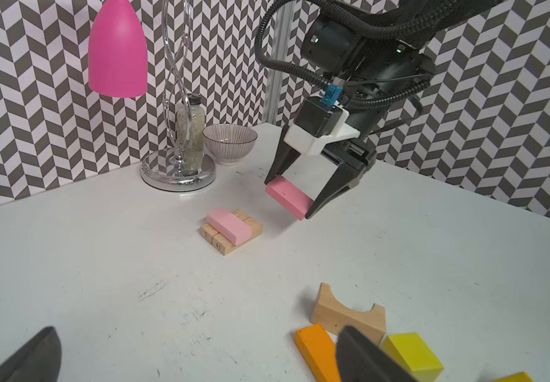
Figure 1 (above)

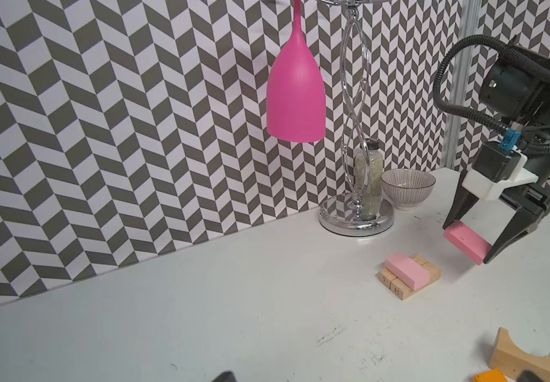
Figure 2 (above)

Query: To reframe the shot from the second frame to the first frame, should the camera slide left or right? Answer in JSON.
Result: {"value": "right"}
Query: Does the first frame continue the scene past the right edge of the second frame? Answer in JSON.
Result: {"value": "yes"}
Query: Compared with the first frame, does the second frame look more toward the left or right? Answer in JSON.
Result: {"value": "left"}
